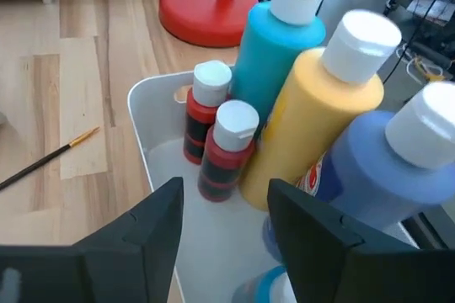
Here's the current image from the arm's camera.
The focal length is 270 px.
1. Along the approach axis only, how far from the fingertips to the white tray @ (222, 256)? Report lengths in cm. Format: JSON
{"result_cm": 8.1}
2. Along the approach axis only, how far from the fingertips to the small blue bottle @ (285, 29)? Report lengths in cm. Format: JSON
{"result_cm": 7.5}
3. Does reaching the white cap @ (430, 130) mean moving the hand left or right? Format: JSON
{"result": "right"}
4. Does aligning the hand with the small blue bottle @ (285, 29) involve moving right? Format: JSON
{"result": true}
